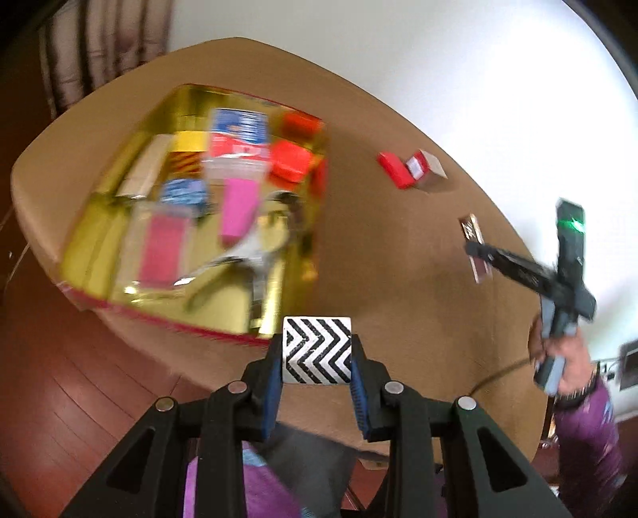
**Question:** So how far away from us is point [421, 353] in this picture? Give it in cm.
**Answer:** 24.5 cm from the camera.

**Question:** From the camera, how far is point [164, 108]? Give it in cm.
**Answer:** Depth: 17.4 cm.

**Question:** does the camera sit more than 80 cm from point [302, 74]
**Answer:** No

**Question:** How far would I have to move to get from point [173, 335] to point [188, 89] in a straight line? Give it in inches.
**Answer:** 10.0 in or so.

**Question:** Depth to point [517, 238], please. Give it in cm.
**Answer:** Close to 51.0 cm.

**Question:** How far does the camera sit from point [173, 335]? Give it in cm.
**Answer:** Looks like 16.2 cm.

